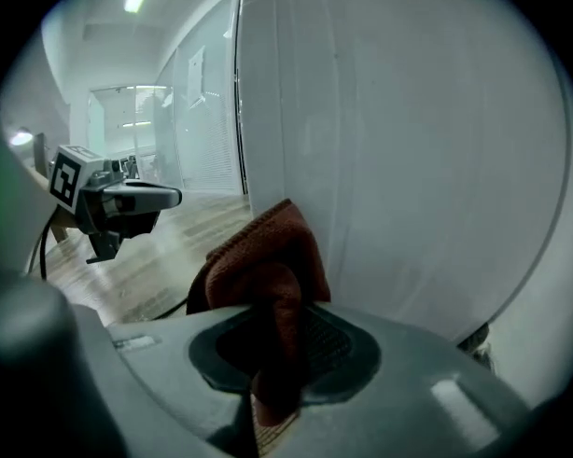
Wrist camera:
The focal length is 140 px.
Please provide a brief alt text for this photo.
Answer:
A wide-angle gripper camera view shows a reddish-brown cloth in front of a pale panel, with another gripper device at the left.
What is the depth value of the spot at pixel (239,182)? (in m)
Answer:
1.162 m.
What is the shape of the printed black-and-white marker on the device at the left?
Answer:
Roughly square
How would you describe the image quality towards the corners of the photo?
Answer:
The corners are darkened by the rounded edge of the wide-angle lens view.
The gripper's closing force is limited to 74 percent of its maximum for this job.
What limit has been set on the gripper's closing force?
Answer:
The gripper's closing force is limited to 74 percent of its maximum.
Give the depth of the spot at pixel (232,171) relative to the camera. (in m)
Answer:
1.134 m.
